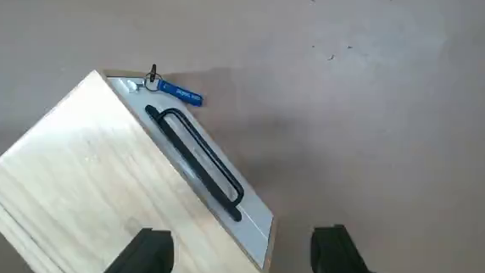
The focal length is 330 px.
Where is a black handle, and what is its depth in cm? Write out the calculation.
Location: (230, 205)
Edges: (190, 165), (211, 148)
Size in the image = √((211 − 190)² + (165 − 148)²) = 27 px
Real size ≈ 3.8 cm
Distance = focal length × real size / size in the image = 330 × 3.8 / 27 = 46.4 cm
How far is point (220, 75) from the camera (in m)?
0.598
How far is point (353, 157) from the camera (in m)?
0.591
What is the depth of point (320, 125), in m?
0.591
